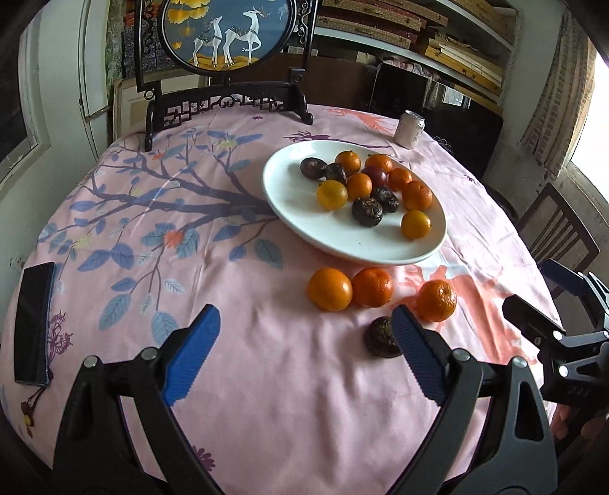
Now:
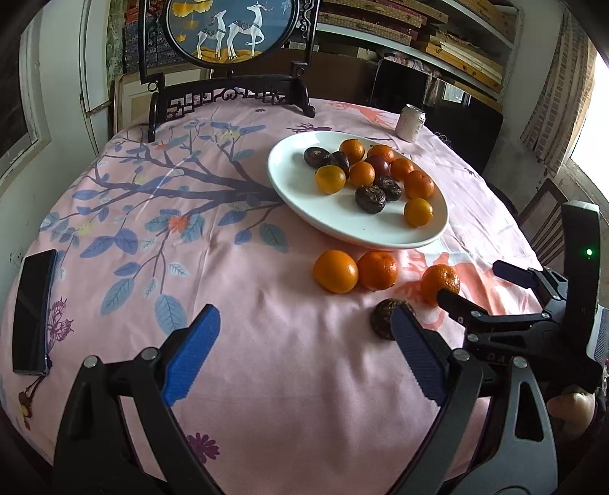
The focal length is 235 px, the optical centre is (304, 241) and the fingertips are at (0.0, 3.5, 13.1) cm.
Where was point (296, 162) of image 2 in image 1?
[292, 174]
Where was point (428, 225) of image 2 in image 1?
[425, 238]
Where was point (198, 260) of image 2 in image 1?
[193, 277]
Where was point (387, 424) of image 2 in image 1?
[379, 439]
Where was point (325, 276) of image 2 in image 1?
[319, 294]
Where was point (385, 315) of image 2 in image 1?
[379, 334]
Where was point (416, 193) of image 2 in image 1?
[414, 204]
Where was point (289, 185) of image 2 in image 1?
[283, 199]
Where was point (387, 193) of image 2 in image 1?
[384, 205]
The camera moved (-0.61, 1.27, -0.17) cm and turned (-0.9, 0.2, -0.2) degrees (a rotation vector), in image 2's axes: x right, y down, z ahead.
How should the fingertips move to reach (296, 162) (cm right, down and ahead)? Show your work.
Match in image 1: (292, 174)
Lens distortion: small
With the camera's turn undone = (292, 174) rotated by (0.9, -0.2, 0.2) degrees = (291, 170)
Parallax in y = 170 - 162 = 8 px, too small to triangulate
Depth by eye ≈ 32.5 cm
Right of the camera ≈ -1.2 cm
Down from the camera ≈ -11.4 cm
From the fingertips = (right, down, depth) - fingertips = (-1.2, -11.4, 32.5) - (0.0, 3.5, 13.1) = (-1.2, -14.9, 19.4) cm
Between the fingers? no
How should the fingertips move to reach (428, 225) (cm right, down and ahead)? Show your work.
Match in image 1: (425, 238)
Lens distortion: too large to triangulate
Depth by eye ≈ 27.2 cm
Right of the camera ≈ 15.9 cm
Down from the camera ≈ -2.0 cm
From the fingertips = (right, down, depth) - fingertips = (15.9, -2.0, 27.2) - (0.0, 3.5, 13.1) = (15.9, -5.5, 14.1) cm
Between the fingers? no
